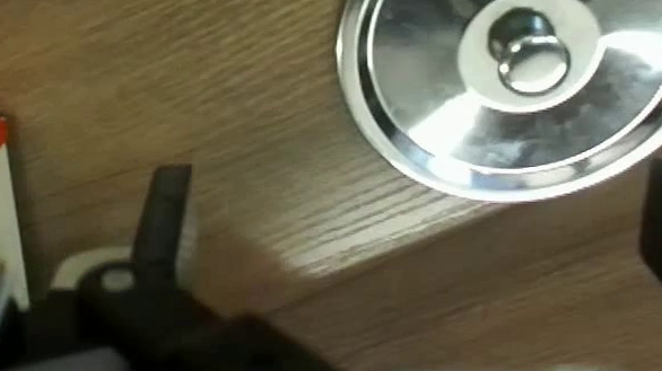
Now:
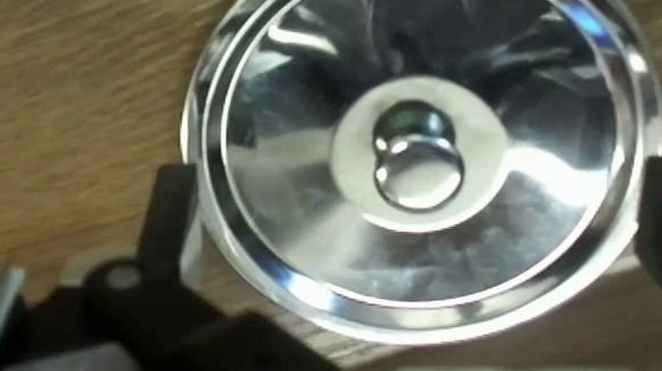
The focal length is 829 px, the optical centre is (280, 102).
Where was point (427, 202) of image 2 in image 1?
[539, 86]
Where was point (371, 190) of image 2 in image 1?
[493, 81]
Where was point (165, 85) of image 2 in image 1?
[323, 8]
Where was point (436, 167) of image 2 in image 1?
[546, 59]
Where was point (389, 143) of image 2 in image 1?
[506, 44]
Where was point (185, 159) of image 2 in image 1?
[339, 67]
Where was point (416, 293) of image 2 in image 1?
[522, 161]
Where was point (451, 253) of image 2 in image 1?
[552, 127]
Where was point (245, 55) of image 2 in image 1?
out of view
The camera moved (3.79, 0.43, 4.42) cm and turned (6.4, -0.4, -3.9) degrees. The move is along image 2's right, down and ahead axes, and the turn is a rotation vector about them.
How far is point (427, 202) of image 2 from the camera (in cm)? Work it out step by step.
In image 1: (539, 86)
Lens distortion: small
Without the rotation = (539, 86) rotated by (-6.4, 0.4, 3.9) degrees = (544, 197)
Parallax in x = 544 − 427 = 117 px
Pixels from centre = 544 − 280 = 264 px
Depth = (focal length × move right − pixels from centre × move ahead) ÷ parallax = (829 × 3.79 − 264 × 4.42) ÷ 117 = (3141.91 − 1166.88) ÷ 117 = 1975.03 ÷ 117 = 16.9 cm
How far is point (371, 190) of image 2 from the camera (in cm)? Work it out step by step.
In image 1: (493, 81)
Lens distortion: small
Without the rotation = (493, 81) rotated by (-6.4, 0.4, 3.9) degrees = (498, 189)
Parallax in x = 498 − 371 = 127 px
Pixels from centre = 498 − 280 = 218 px
Depth = (focal length × move right − pixels from centre × move ahead) ÷ parallax = (829 × 3.79 − 218 × 4.42) ÷ 127 = (3141.91 − 963.56) ÷ 127 = 2178.35 ÷ 127 = 17.2 cm
